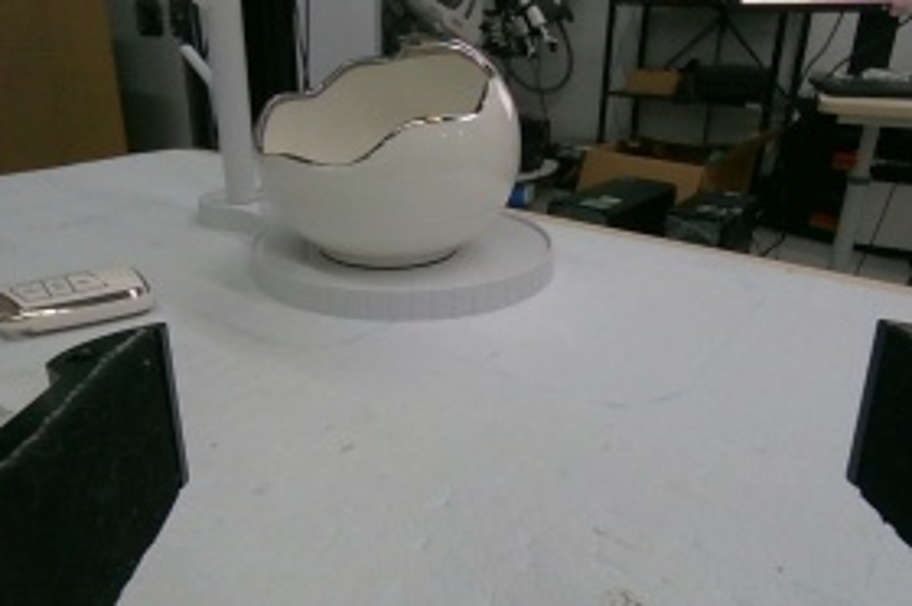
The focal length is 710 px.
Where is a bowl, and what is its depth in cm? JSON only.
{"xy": [389, 148], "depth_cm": 29.9}
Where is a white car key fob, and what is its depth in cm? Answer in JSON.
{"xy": [50, 304], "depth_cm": 30.9}
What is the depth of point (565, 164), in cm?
285.9
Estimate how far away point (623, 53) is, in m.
3.061
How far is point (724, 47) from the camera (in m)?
2.902
